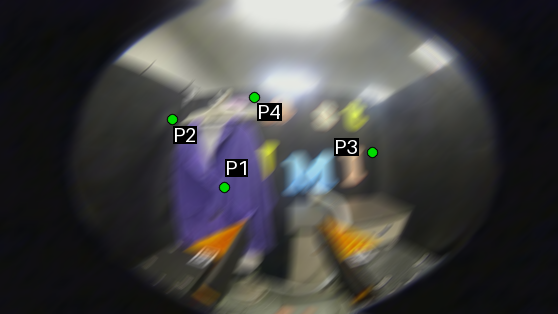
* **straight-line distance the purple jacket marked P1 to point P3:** 1164 mm
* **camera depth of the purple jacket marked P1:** 442 mm
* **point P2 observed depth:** 904 mm
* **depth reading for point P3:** 1060 mm
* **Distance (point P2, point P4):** 756 mm
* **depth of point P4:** 1074 mm
